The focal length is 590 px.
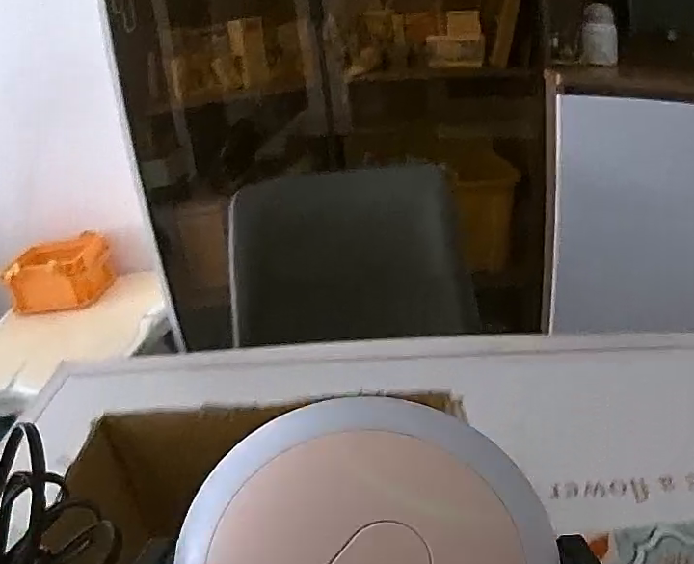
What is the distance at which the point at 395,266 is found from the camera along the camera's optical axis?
0.967 meters

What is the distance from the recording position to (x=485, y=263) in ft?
4.299

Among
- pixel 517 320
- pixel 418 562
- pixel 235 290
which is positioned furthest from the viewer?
pixel 517 320

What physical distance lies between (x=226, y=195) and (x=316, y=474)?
1279mm

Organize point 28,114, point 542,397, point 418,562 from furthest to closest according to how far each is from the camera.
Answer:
point 28,114
point 542,397
point 418,562

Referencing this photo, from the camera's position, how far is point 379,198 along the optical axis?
96.7 cm

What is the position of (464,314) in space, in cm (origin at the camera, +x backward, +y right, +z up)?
(-96.7, 19.3, -5.2)

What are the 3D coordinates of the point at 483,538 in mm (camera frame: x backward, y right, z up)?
(-86, 22, -40)

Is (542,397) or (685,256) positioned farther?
(685,256)

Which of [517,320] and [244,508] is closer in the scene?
[244,508]

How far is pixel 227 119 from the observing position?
48.76 inches

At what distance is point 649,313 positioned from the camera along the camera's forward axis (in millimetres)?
1096

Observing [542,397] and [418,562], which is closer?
[418,562]

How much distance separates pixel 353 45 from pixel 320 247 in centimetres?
48.9

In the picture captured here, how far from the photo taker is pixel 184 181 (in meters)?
1.311

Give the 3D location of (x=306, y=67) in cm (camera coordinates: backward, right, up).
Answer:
(-114.8, -8.3, 43.8)

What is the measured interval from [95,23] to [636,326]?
60.19 inches

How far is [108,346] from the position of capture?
130.6 centimetres

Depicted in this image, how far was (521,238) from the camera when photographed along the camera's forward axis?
1.278m

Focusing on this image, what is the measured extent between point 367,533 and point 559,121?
3.360 feet

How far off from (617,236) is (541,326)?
304mm

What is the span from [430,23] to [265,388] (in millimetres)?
929

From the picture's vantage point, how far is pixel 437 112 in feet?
4.068
